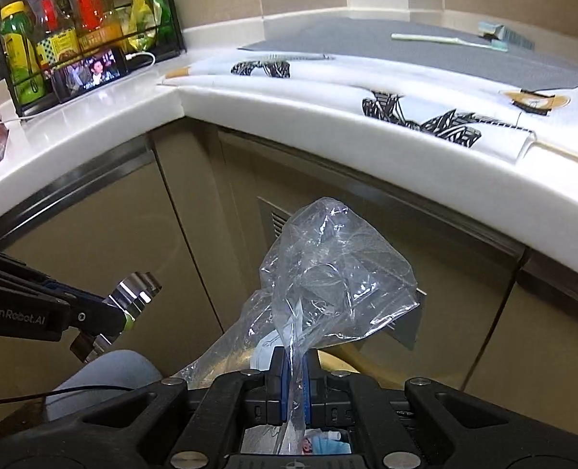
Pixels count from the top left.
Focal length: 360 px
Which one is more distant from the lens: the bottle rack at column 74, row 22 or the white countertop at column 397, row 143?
the bottle rack
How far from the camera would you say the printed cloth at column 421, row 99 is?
8 inches
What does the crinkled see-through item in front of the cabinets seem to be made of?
It seems to be made of thin, clear plastic.
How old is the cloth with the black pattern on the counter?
I can't tell how old the cloth is from a photo.
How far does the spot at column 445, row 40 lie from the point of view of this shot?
19 inches
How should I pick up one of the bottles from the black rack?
Grip it firmly around the body and lift it straight up so it clears the rack without knocking the others.
